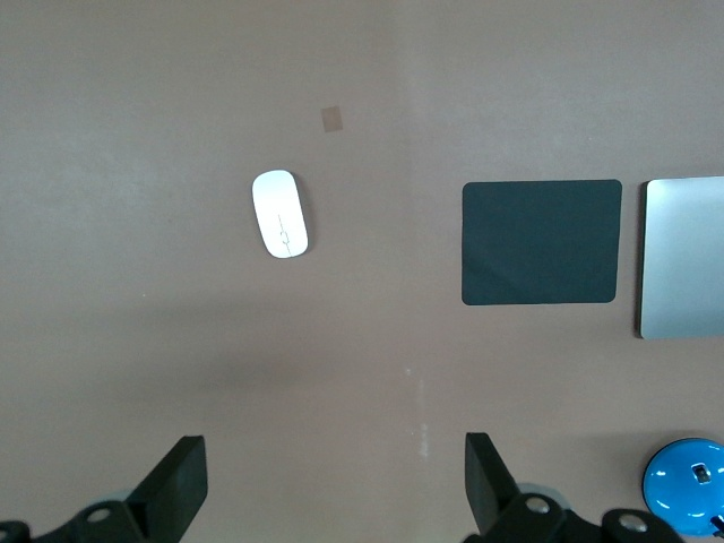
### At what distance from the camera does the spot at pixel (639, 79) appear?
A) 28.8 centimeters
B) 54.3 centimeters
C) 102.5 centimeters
B)

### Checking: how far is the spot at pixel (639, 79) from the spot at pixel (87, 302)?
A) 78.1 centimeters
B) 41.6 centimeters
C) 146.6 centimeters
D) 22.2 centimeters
A)

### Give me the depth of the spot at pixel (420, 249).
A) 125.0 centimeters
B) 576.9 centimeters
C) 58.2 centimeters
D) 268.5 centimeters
C)

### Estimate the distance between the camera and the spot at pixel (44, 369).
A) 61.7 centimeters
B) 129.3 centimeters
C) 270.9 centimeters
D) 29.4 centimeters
A)

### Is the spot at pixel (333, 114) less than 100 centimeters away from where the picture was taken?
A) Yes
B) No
A)

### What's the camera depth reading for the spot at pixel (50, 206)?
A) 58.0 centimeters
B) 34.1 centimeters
A)

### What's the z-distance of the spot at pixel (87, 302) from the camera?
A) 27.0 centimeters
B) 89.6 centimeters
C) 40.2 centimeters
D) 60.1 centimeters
D)

